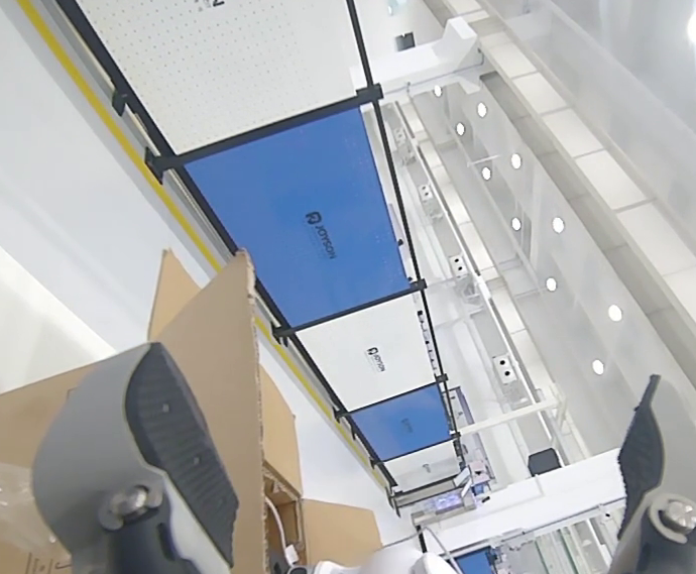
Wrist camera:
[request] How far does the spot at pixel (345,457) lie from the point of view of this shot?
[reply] 4.49 m
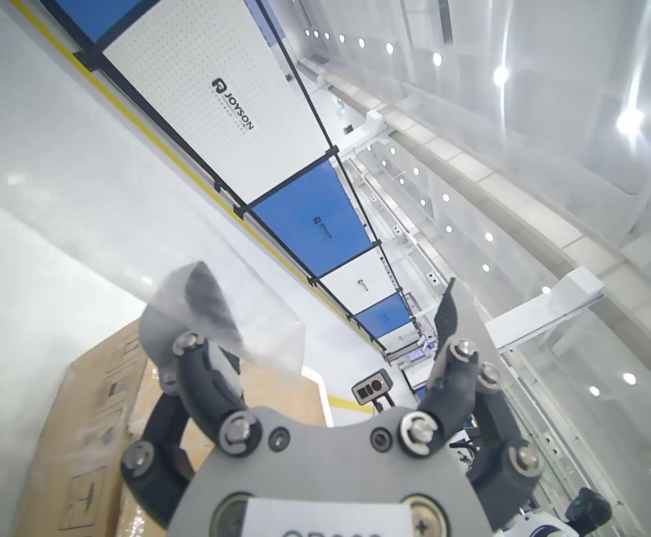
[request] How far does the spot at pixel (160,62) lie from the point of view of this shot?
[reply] 1.53 m
